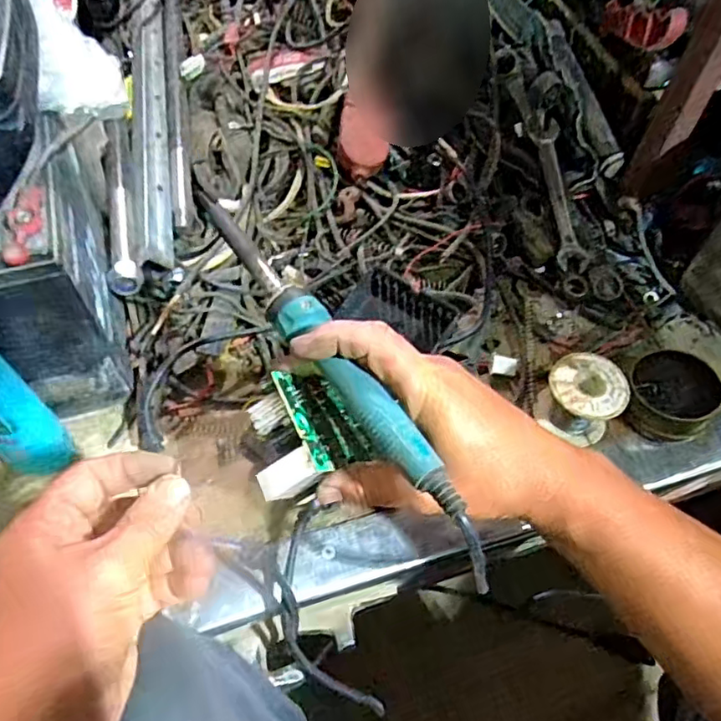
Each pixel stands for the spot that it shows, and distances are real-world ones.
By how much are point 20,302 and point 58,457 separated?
0.417 ft

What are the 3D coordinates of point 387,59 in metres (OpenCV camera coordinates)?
(0.027, -0.300, 0.589)

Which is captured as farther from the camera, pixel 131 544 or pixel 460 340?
pixel 460 340

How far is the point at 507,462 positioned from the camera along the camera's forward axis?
27.8cm

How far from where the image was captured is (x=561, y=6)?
592mm

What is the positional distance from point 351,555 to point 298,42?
53.7cm

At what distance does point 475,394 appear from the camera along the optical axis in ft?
0.94

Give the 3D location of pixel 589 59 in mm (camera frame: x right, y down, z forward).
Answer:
(218, -287, 564)

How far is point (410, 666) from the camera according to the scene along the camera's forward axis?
0.64 metres

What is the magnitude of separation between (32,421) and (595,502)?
0.34m

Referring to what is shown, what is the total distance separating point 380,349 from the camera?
0.901ft

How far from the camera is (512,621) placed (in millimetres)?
669

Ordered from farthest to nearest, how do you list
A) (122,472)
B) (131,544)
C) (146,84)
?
(146,84) → (122,472) → (131,544)

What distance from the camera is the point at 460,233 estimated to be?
502 mm

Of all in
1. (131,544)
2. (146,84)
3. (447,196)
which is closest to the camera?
(131,544)

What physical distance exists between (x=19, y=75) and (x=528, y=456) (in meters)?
0.30

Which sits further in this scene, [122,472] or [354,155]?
[354,155]

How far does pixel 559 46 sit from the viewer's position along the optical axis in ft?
1.91

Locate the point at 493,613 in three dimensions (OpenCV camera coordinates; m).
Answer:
(0.152, 0.288, 0.673)

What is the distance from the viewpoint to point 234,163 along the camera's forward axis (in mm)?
537

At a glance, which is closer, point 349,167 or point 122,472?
point 122,472

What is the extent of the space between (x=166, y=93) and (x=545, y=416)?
0.48m

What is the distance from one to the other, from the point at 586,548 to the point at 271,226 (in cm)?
37.6
